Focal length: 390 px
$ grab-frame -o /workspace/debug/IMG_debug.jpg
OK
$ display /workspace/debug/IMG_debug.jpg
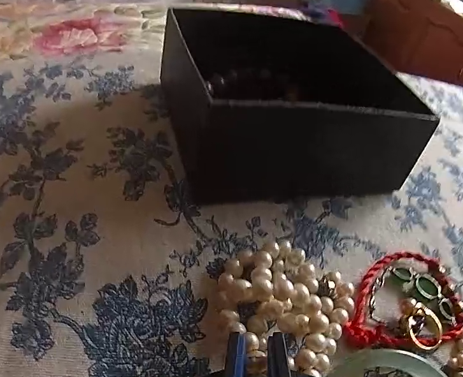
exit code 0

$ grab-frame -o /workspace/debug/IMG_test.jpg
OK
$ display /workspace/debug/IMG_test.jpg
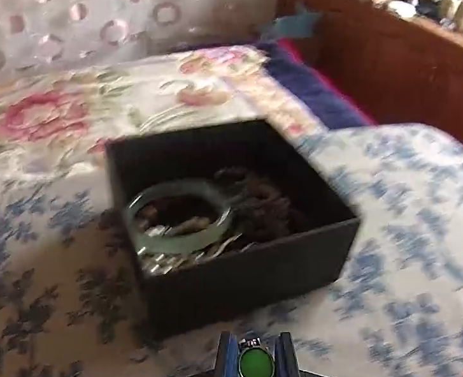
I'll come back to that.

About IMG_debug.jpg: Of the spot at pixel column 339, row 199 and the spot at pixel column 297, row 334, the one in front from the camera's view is the spot at pixel column 297, row 334.
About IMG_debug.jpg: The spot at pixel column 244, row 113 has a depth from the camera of 157 millimeters.
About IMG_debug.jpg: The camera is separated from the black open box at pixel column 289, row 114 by 163 millimeters.
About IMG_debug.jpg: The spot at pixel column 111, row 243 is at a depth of 165 millimeters.
